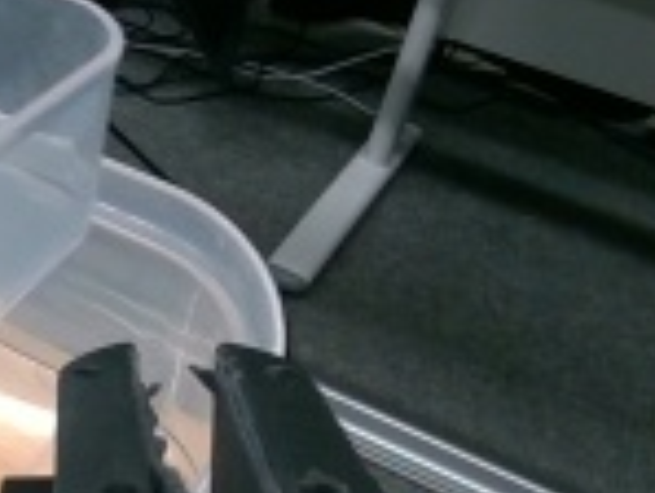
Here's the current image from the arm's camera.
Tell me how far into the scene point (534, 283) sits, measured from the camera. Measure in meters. ~1.53 metres.
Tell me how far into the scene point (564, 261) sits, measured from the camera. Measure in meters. ~1.59 metres.
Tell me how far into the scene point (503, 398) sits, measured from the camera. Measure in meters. ~1.33 metres.
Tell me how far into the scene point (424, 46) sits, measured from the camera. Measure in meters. ~1.51 metres.
